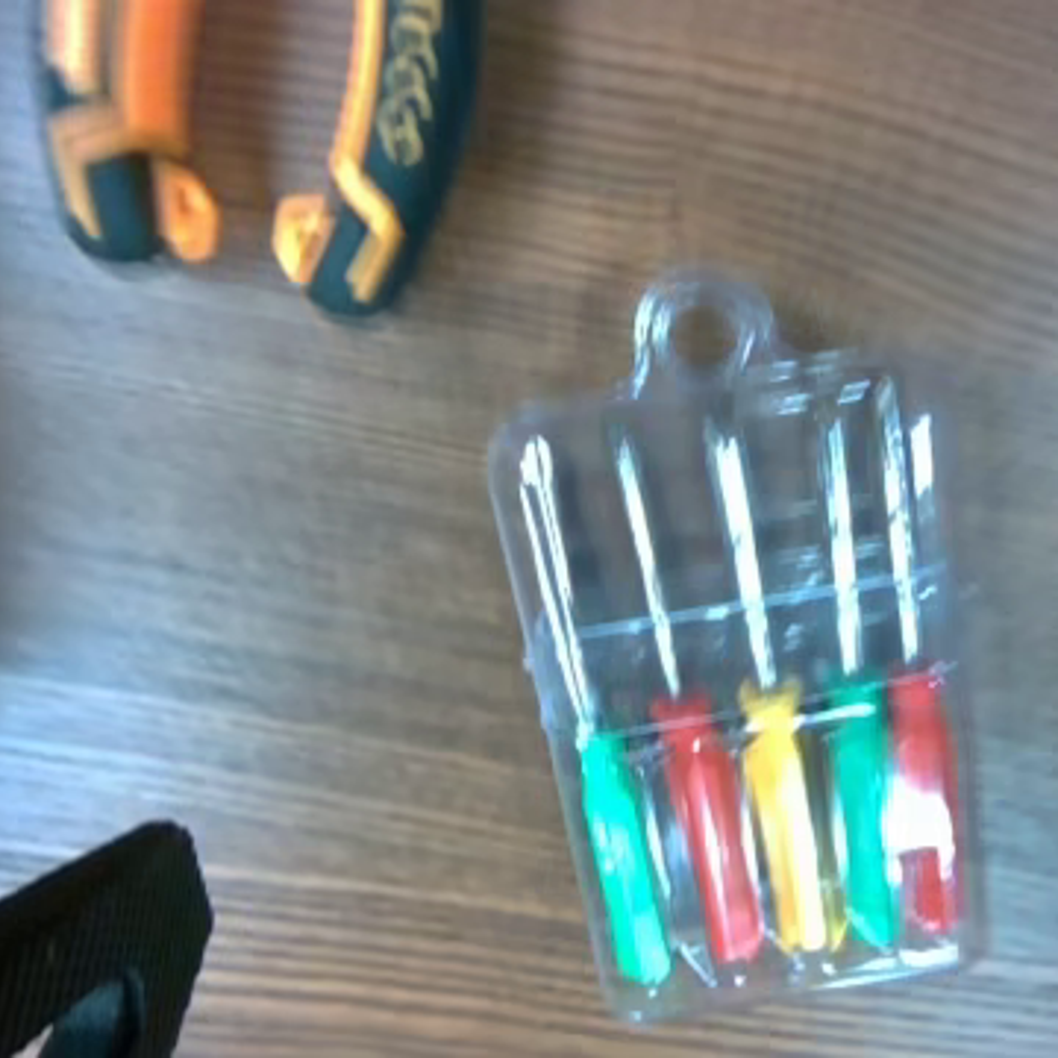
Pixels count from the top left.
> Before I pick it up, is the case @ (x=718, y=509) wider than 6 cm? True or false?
true
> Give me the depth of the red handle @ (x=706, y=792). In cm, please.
17.8 cm
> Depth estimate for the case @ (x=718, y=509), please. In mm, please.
165 mm
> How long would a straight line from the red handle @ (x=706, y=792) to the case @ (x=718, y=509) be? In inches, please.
2.1 in
